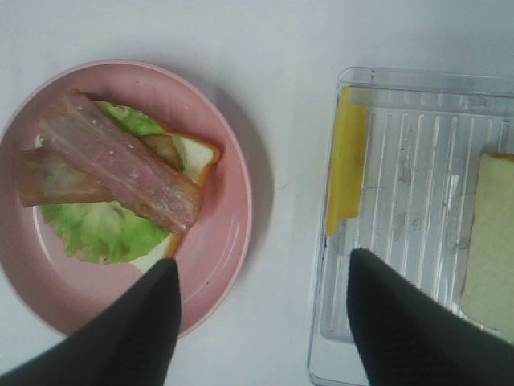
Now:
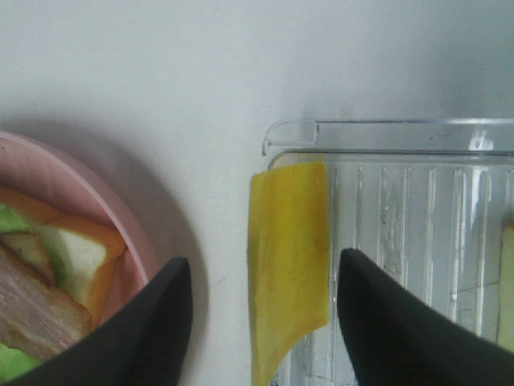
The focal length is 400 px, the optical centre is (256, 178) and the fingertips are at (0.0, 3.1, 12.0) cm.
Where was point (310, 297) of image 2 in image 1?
[348, 195]
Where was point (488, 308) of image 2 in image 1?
[467, 210]
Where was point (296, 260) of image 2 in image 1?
[343, 168]
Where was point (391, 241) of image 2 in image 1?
[406, 162]
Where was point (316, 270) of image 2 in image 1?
[353, 178]
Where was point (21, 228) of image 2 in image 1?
[157, 132]
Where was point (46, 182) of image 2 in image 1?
[165, 109]
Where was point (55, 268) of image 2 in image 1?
[179, 161]
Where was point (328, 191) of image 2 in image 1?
[367, 125]
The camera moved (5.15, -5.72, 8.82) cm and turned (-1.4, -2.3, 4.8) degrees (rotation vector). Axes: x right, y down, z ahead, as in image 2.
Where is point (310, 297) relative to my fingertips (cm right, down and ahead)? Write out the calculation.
Match in image 1: (348, 195)
Lens distortion: small
With the camera's turn undone = (348, 195) rotated by (1.4, 2.3, -4.8) degrees = (366, 177)
Disparity in y = 177 - 297 = -120 px
Pixels from centre = 177 - 178 = -1 px
Depth = (focal length × move down - pixels from centre × move ahead) / disparity = (400 × (-5.72) - (-1) × 8.82) / (-120) = (-2288 - (-8.82)) / (-120) = -2279.18 / (-120) = 19.0 cm
Right of the camera = (x - centre x) × depth / focal length = (310 - 256) × 19.0 / 400 = 2.6 cm
Down from the camera = (y - centre y) × depth / focal length = (297 - 178) × 19.0 / 400 = 5.7 cm
Offset = (right, down, depth) - fingertips = (2.6, 5.7, 19.0) - (0.0, 3.1, 12.0) = (2.6, 2.6, 7.0) cm
If I closed now, would that point be between the fingertips? no
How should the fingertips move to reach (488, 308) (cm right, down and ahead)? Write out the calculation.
Match in image 1: (467, 210)
Lens distortion: small
With the camera's turn undone = (467, 210) rotated by (1.4, 2.3, -4.8) degrees = (489, 182)
Disparity in y = 182 - 308 = -126 px
Pixels from centre = 182 - 178 = 4 px
Depth = (focal length × move down - pixels from centre × move ahead) / disparity = (400 × (-5.72) - 4 × 8.82) / (-126) = (-2288 - 35.28) / (-126) = -2323.28 / (-126) = 18.4 cm
Right of the camera ≈ 10.5 cm
Down from the camera ≈ 5.9 cm
Offset = (right, down, depth) - fingertips = (10.5, 5.9, 18.4) - (0.0, 3.1, 12.0) = (10.5, 2.8, 6.4) cm
If I closed now, would that point be between the fingertips? no
